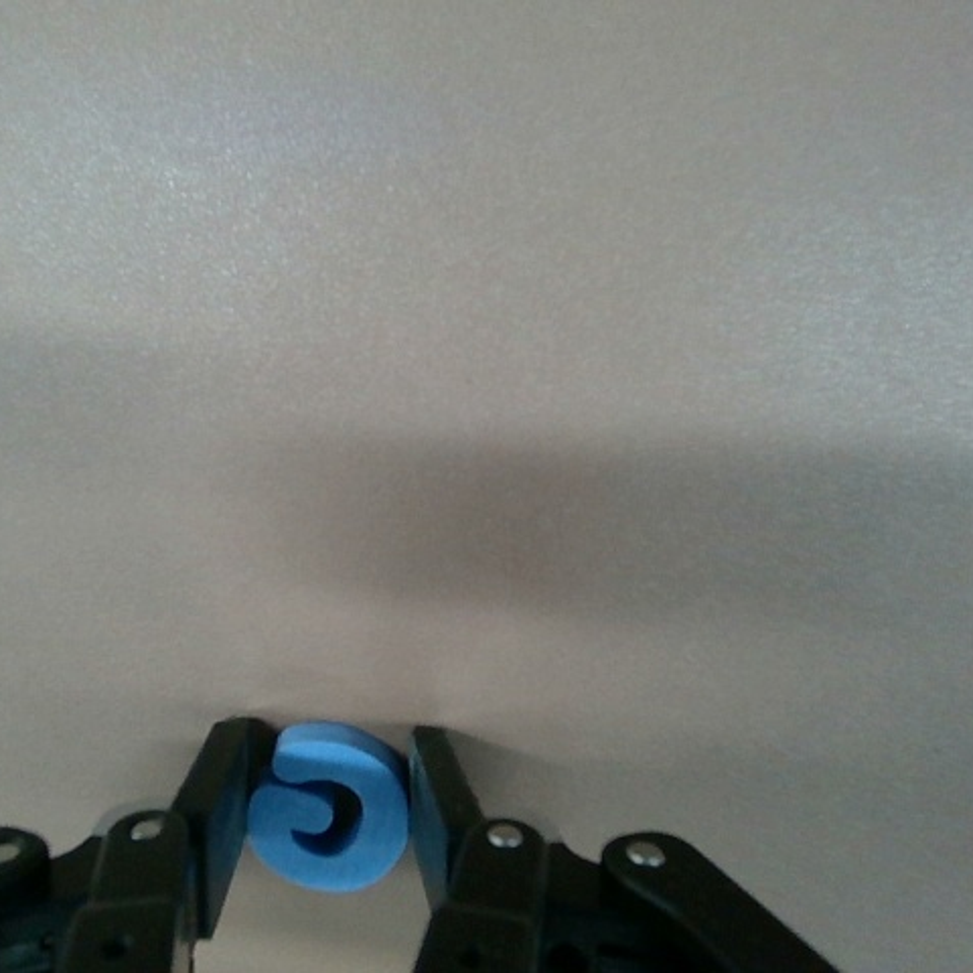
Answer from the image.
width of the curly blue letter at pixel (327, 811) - 29 millimeters.
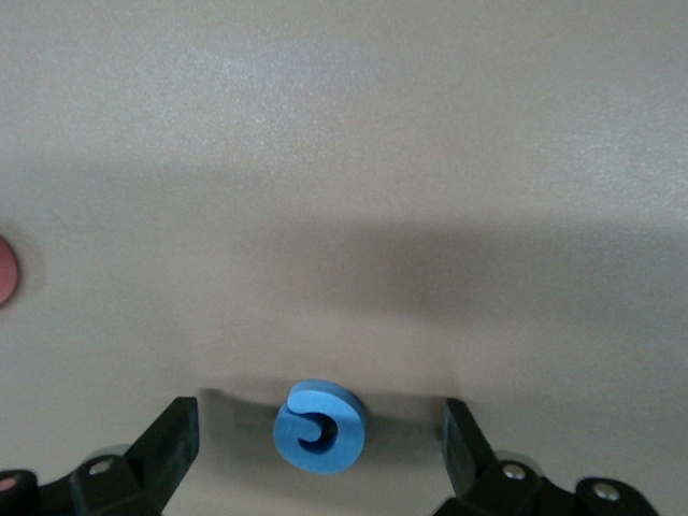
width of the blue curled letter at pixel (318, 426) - 32 millimeters.
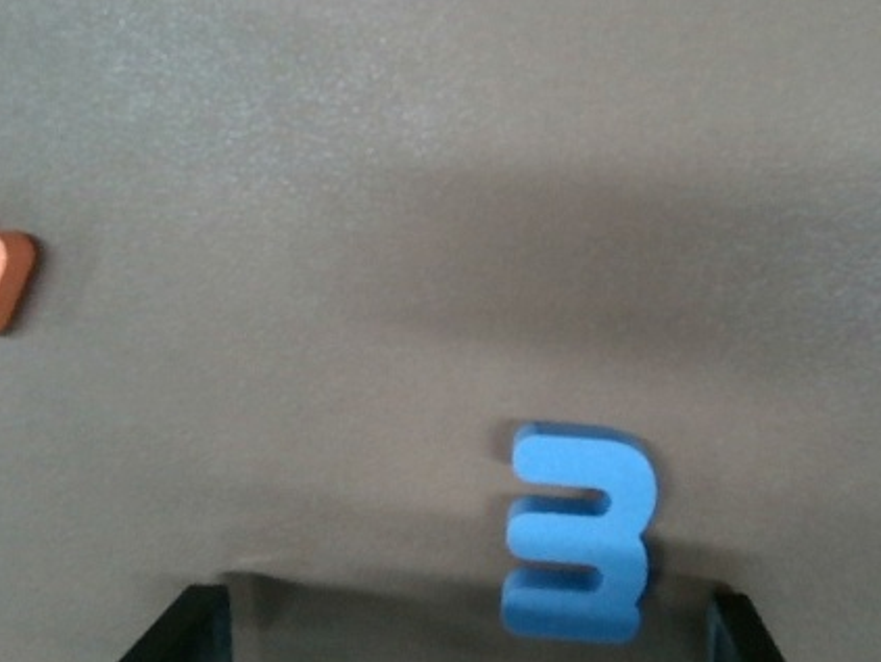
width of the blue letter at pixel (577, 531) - 24 millimeters.
